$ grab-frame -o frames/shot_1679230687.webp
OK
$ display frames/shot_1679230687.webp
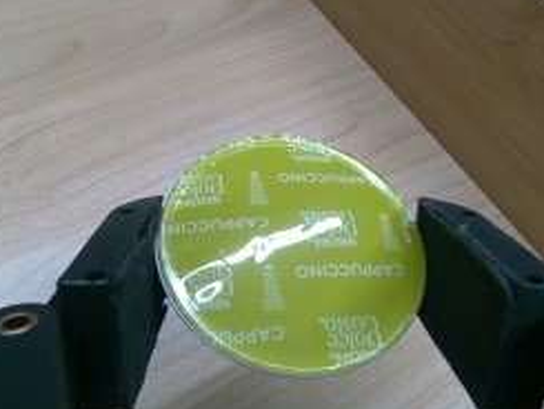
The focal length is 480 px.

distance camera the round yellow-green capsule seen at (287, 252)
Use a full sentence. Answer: The round yellow-green capsule seen at (287, 252) sits 81 millimetres from the camera.
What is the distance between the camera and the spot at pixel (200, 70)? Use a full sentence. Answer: Seen from the camera, the spot at pixel (200, 70) lies at a depth of 220 millimetres.
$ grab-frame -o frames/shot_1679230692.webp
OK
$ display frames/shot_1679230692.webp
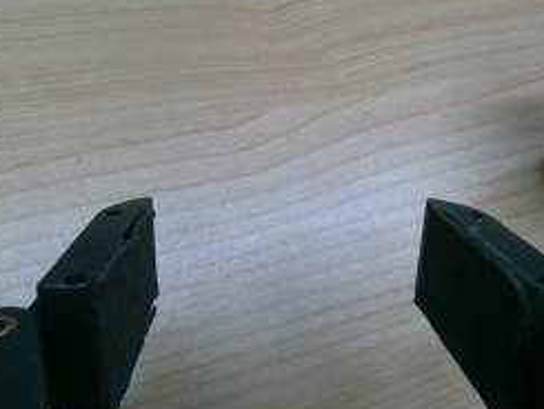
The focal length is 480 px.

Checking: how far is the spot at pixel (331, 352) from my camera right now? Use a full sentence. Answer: The spot at pixel (331, 352) appears at a camera distance of 124 millimetres.
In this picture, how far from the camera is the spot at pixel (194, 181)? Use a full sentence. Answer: The distance from the camera to the spot at pixel (194, 181) is 142 millimetres.
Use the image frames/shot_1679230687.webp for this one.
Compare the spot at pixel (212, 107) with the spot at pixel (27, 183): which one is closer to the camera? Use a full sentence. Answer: Looking at the spot at pixel (212, 107) and the spot at pixel (27, 183), what sits nearer the lens is the spot at pixel (27, 183).
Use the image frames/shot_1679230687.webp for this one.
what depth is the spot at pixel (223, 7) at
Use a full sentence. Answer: The camera sees the spot at pixel (223, 7) at a depth of 246 millimetres.
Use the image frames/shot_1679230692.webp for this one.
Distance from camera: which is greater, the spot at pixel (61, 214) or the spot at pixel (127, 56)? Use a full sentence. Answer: Of the spot at pixel (61, 214) and the spot at pixel (127, 56), the one sitting further away is the spot at pixel (127, 56).
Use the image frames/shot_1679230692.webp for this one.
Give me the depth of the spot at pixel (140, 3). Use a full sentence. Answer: Measured from the camera, the spot at pixel (140, 3) is 177 millimetres away.
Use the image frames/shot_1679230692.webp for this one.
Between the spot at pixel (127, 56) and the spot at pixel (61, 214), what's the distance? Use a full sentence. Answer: Measured in 3D, the distance from the spot at pixel (127, 56) to the spot at pixel (61, 214) is 63 millimetres.
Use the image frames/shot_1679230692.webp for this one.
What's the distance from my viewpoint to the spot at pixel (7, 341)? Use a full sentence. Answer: From where the picture was taken, the spot at pixel (7, 341) is about 54 millimetres away.
